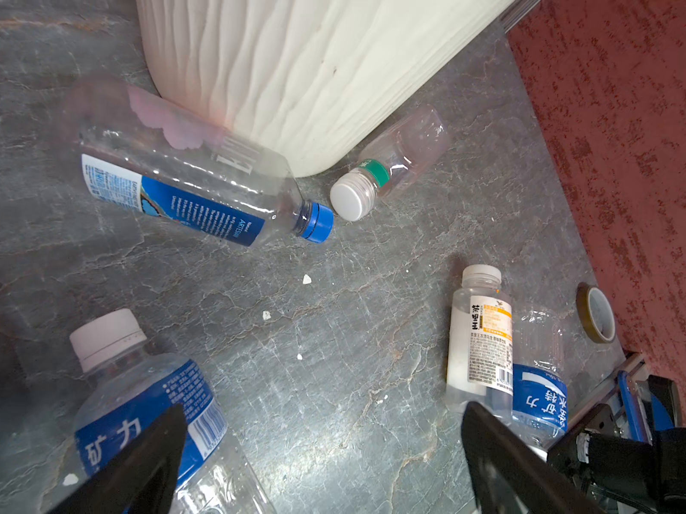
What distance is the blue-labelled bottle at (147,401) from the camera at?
0.134 m
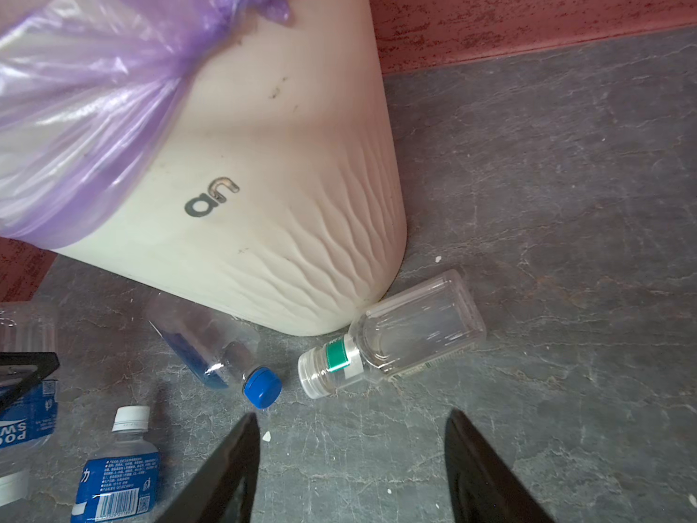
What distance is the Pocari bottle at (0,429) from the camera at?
0.280 m
